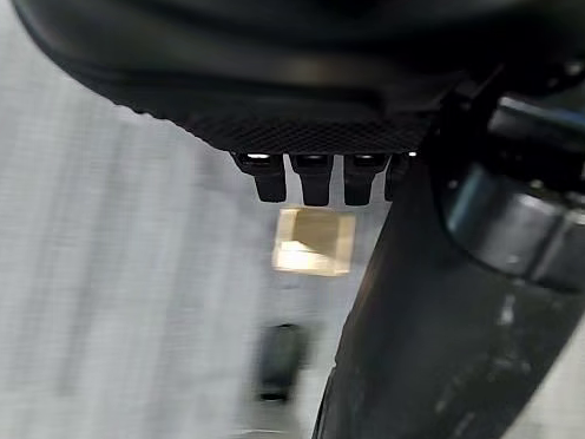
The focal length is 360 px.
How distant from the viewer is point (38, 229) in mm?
644

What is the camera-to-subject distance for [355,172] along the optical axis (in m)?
0.134

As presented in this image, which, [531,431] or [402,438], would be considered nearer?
[402,438]

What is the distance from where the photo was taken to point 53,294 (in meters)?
0.625

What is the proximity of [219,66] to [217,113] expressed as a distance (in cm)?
1.8

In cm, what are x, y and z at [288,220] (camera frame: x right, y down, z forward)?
(-0.6, 0.3, 63.9)

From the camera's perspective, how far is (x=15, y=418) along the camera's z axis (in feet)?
1.936

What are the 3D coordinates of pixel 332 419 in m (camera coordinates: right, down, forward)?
(0.008, 0.043, 0.072)

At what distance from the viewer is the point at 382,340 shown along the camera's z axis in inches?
2.21

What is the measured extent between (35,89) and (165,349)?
502 mm

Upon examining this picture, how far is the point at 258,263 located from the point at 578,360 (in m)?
0.625

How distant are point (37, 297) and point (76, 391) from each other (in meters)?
0.164

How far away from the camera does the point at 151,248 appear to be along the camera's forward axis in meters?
0.636

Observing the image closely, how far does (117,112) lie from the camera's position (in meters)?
0.679

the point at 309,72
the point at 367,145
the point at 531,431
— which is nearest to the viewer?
the point at 309,72

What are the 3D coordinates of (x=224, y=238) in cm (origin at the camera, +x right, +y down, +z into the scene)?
(-11.5, 3.6, 63.6)

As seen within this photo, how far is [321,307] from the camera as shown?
2.008 feet

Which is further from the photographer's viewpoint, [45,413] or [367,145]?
[45,413]

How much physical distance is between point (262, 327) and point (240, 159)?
1.724 ft

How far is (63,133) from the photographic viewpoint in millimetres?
673

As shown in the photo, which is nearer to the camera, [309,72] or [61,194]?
[309,72]

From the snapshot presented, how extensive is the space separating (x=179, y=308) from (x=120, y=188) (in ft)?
0.754

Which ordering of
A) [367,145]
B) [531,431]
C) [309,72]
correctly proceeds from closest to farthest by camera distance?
[309,72] < [367,145] < [531,431]
